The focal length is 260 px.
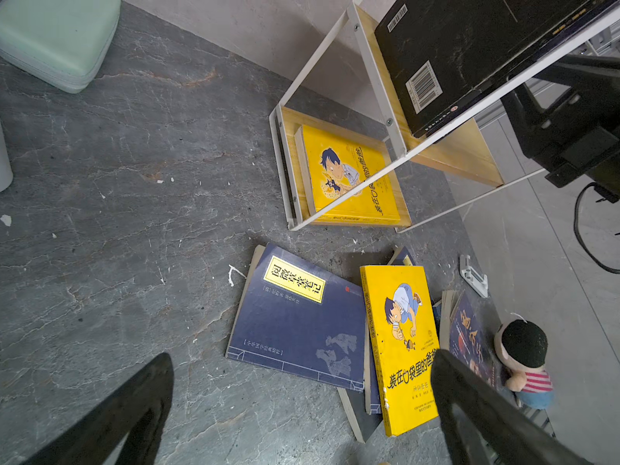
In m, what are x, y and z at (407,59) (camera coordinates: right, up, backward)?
(0.109, 0.183, -0.288)

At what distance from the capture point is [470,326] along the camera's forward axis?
0.541 meters

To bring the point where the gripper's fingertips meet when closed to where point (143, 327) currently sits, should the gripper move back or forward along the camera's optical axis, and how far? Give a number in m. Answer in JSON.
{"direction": "forward", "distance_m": 0.160}

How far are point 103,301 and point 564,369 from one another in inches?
38.78

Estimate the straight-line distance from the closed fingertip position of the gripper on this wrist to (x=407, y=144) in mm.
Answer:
232

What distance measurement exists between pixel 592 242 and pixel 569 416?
0.406 meters

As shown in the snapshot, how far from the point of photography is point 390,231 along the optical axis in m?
0.566

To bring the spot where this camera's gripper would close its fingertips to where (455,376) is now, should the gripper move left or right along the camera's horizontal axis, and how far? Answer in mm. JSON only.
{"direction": "right", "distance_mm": 46}

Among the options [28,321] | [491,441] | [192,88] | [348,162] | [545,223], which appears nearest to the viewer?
[491,441]

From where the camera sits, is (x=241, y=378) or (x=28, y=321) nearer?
(x=28, y=321)

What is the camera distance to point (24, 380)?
0.201 metres

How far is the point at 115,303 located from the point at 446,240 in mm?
730

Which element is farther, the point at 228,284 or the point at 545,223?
the point at 545,223

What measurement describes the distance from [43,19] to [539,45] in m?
0.446

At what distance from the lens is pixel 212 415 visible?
0.268 m

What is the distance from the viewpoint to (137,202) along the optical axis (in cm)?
28.7

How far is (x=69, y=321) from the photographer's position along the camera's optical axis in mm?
226

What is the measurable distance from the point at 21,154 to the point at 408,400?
52.9cm

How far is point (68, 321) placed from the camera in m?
0.225

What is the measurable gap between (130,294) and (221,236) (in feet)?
0.372

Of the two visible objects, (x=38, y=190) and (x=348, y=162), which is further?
(x=348, y=162)

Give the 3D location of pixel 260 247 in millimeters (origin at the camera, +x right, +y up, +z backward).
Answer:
(-68, -19, -360)

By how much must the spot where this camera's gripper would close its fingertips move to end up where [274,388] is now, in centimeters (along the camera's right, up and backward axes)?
(-3.9, -12.4, -21.8)

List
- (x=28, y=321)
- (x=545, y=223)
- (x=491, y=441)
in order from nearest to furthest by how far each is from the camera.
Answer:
(x=491, y=441) < (x=28, y=321) < (x=545, y=223)

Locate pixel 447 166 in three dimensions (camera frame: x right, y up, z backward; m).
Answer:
(0.163, 0.074, -0.312)

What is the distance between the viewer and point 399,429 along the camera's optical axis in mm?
362

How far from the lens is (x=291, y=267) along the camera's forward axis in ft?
1.135
